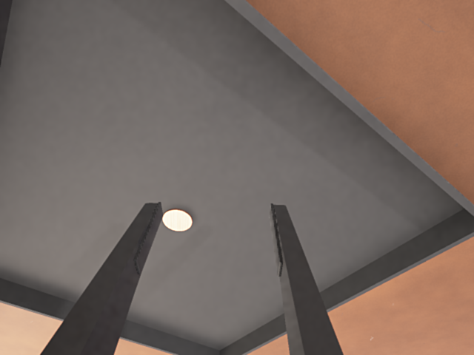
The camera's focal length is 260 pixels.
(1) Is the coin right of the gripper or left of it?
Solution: Left.
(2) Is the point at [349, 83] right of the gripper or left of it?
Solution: Right.
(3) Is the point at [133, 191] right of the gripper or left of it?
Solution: Left.
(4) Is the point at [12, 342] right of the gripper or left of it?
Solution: Left.
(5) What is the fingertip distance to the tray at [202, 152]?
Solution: About 0.037 m.
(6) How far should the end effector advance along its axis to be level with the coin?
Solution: About 0.034 m.
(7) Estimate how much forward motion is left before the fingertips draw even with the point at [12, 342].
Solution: About 0.056 m.
